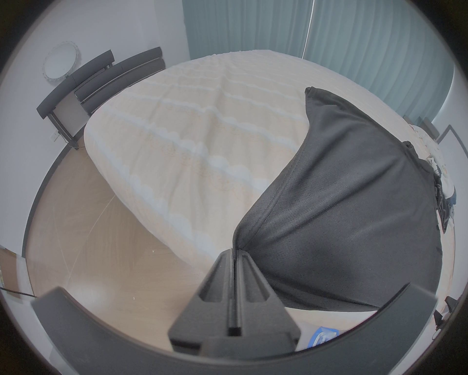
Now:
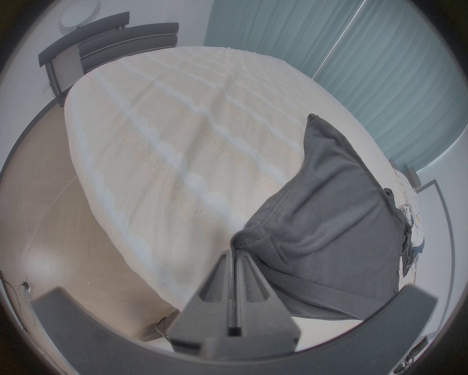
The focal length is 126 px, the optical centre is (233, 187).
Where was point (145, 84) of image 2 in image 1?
[154, 104]
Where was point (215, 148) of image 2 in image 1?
[228, 134]
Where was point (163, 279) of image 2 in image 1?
[203, 248]
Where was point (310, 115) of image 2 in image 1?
[306, 89]
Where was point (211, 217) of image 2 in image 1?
[237, 185]
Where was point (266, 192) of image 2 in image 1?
[281, 158]
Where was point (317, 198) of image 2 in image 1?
[330, 155]
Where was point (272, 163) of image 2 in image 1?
[280, 134]
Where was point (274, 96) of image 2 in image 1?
[268, 83]
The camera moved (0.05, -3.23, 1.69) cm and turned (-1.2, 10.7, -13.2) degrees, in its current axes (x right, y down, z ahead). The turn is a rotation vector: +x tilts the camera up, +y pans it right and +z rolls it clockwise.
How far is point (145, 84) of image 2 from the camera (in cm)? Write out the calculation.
In image 1: (154, 104)
Lens distortion: too large to triangulate
Depth by eye ≈ 15.4 cm
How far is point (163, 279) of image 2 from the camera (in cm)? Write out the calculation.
In image 1: (203, 248)
Lens distortion: too large to triangulate
Depth by eye ≈ 7.9 cm
